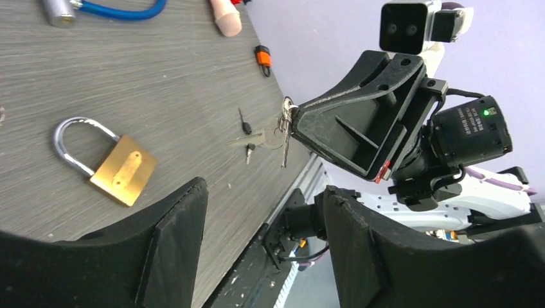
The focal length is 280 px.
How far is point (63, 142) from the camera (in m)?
0.27
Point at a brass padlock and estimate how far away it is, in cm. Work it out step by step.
Location: (121, 176)
Edge pixels: (88, 176), (116, 134)
Size in pixels = √((116 − 88)² + (176 − 134)²) = 50 px
Real size ≈ 5.4 cm
Distance = focal length × real size ÷ size in pixels = 280 × 5.4 ÷ 50 = 30.2 cm
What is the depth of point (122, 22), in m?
0.37
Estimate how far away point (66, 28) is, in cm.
30.2
